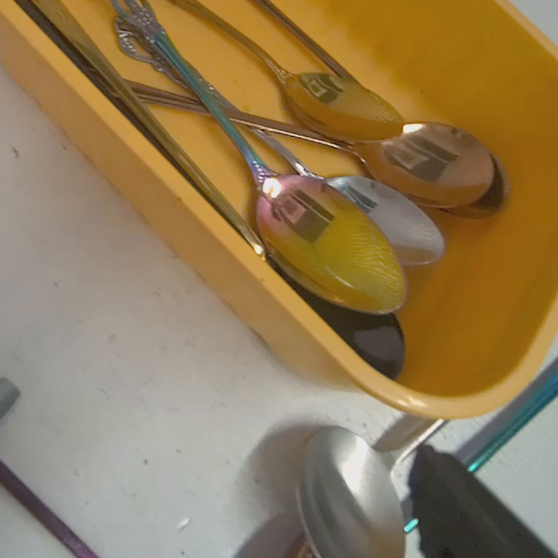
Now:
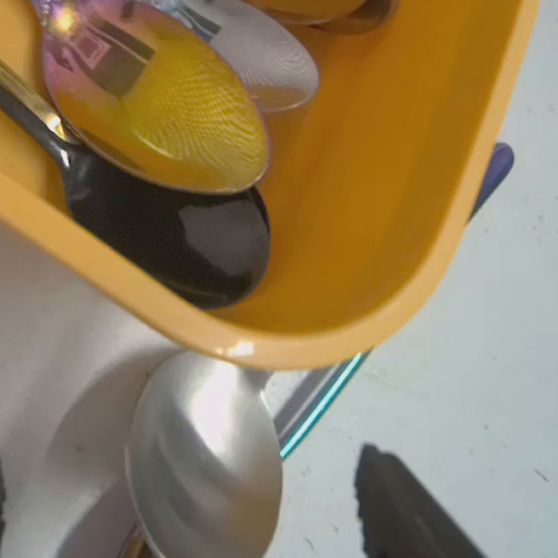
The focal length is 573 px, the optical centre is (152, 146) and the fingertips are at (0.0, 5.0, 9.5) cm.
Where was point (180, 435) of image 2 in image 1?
[332, 474]
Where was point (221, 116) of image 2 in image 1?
[374, 262]
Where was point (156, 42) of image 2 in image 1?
[334, 209]
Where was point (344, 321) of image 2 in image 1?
[457, 395]
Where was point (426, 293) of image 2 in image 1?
[514, 390]
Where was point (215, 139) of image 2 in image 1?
[369, 276]
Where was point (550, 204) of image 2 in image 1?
out of view
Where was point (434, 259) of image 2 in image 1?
[517, 368]
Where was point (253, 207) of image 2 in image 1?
[394, 330]
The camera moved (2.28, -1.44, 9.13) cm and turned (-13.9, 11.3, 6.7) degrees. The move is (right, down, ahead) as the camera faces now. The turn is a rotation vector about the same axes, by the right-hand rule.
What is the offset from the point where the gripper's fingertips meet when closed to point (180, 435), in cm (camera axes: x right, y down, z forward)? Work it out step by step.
Same point in image 1: (332, 474)
Lens distortion: small
Corrected for the turn = (332, 474) rotated by (13.9, -11.3, -6.7) degrees = (227, 286)
Parallax in y = 286 − 435 = -149 px
Pixels from centre = 286 − 146 = 140 px
Depth = (focal length × move down − pixels from centre × move ahead) / parallax = (573 × (-1.44) − 140 × 9.13) / (-149) = (-825.12 − 1278.2) / (-149) = -2103.32 / (-149) = 14.1 cm
Right of the camera ≈ 0.7 cm
Down from the camera ≈ 6.6 cm
From the fingertips = (right, down, depth) − fingertips = (0.7, 6.6, 14.1) − (0.0, 5.0, 9.5) = (0.7, 1.6, 4.6) cm
Is that point where the fingertips would close? no
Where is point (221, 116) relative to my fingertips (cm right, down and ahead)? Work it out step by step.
Same point in image 1: (374, 262)
Lens distortion: small, but non-square pixels can throw off triangulation
Estimated depth ≈ 14.0 cm
Right of the camera = (x − centre x) × depth / focal length = (221 − 152) × 14.0 / 573 = 1.7 cm
Down from the camera = (y − centre y) × depth / focal length = (116 − 146) × 14.0 / 573 = -0.7 cm
From the fingertips = (right, down, depth) − fingertips = (1.7, -0.7, 14.0) − (0.0, 5.0, 9.5) = (1.7, -5.7, 4.5) cm
Is that point where the fingertips would close? no
